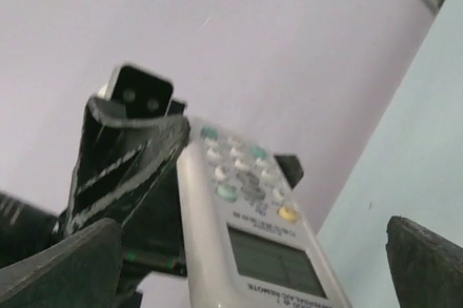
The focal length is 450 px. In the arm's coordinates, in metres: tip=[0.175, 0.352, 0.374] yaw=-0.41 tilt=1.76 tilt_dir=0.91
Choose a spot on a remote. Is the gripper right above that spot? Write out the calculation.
Remote: pixel (269, 261)
Spot straight below the gripper: (253, 230)
Offset right in the picture ≈ 0.010 m
Offset up in the picture ≈ -0.024 m
Picture right, in the arm's axes = (cos(yaw), sin(yaw)) = (cos(-0.41), sin(-0.41)) = (0.917, -0.399)
Picture up, in the arm's axes = (-sin(yaw), cos(yaw)) = (0.399, 0.917)
Move = offset right × picture right + offset up × picture up = 0.010 × (0.917, -0.399) + (-0.024) × (0.399, 0.917) = (0.000, -0.026) m
Goal = tip + move = (0.175, 0.352) + (0.000, -0.026) = (0.175, 0.326) m
Distance to move = √(0.000² + (-0.026)²) = 0.026 m
Lined up (within 0.02 m)? 0.026 ≥ 0.02, so no
